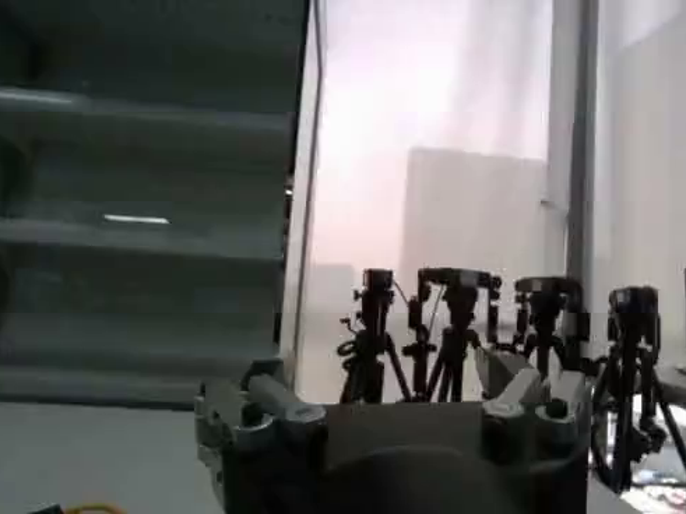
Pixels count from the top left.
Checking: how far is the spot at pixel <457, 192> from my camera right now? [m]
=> 1.82 meters.
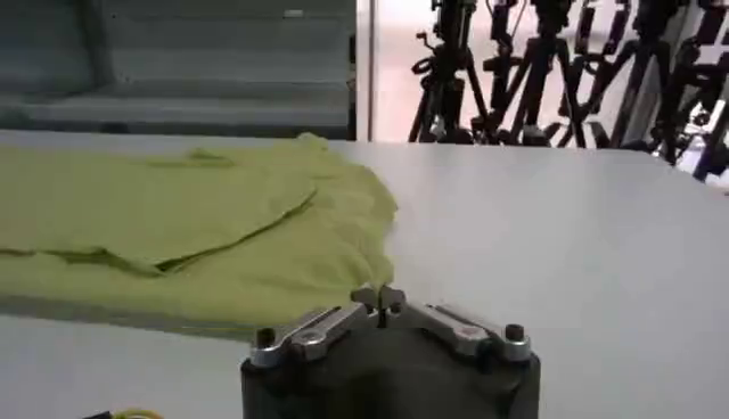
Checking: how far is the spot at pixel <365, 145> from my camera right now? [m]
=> 0.53 meters.
